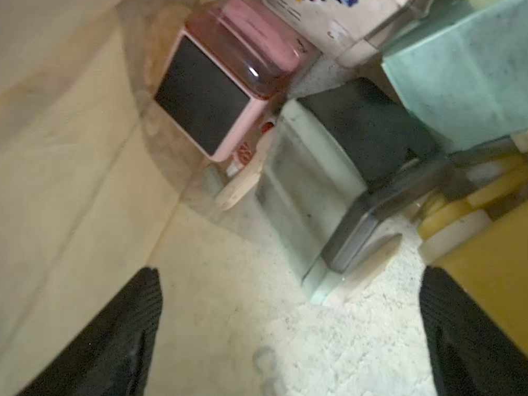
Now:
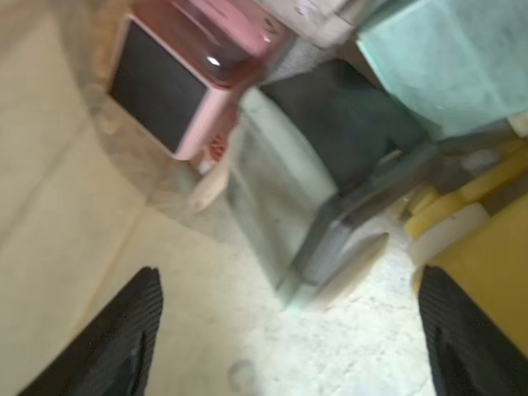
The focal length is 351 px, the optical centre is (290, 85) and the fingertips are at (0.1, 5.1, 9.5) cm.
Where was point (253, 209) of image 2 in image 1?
[285, 206]
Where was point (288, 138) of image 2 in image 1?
[323, 143]
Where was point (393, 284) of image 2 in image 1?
[403, 283]
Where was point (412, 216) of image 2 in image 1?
[423, 219]
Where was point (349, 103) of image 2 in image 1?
[374, 116]
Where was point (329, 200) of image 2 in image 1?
[359, 196]
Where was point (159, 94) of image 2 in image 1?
[203, 102]
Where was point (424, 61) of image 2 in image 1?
[439, 83]
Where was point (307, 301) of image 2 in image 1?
[332, 288]
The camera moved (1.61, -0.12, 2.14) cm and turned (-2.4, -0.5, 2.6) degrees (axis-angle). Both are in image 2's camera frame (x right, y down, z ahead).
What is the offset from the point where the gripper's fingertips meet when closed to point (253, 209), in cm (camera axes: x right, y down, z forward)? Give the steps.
Same point in image 1: (285, 206)
Lens distortion: small
With the camera's turn undone = (285, 206) rotated by (2.4, 0.5, -2.6) degrees = (293, 190)
Shift in x = 293 - 253 = 40 px
Pixels from centre = 293 - 290 = 3 px
Depth = (focal length * move right - pixels from centre * move ahead) / shift = (351 * 1.61 - 3 * 2.14) / 40 = (565.11 - 6.42) / 40 = 558.69 / 40 = 14.0 cm
Right of the camera ≈ -1.5 cm
Down from the camera ≈ 4.6 cm
From the fingertips = (right, down, depth) - fingertips = (-1.5, 4.6, 14.0) - (0.1, 5.1, 9.5) = (-1.6, -0.5, 4.5) cm
Would closing now pinch that exact spot? no
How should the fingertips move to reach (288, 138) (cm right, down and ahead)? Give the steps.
Same point in image 1: (323, 143)
Lens distortion: small
With the camera's turn undone = (323, 143) rotated by (2.4, 0.5, -2.6) degrees = (328, 126)
Shift in x = 328 - 288 = 40 px
Pixels from centre = 328 - 290 = 38 px
Depth = (focal length * move right - pixels from centre * move ahead) / shift = (351 * 1.61 - 38 * 2.14) / 40 = (565.11 - 81.32) / 40 = 483.79 / 40 = 12.1 cm
Right of the camera = (x - centre x) * depth / focal length = (288 - 290) * 12.1 / 351 = -0.1 cm
Down from the camera = (y - centre y) * depth / focal length = (138 - 85) * 12.1 / 351 = 1.8 cm
From the fingertips = (right, down, depth) - fingertips = (-0.1, 1.8, 12.1) - (0.1, 5.1, 9.5) = (-0.2, -3.3, 2.6) cm
Would closing now pinch that exact spot? no
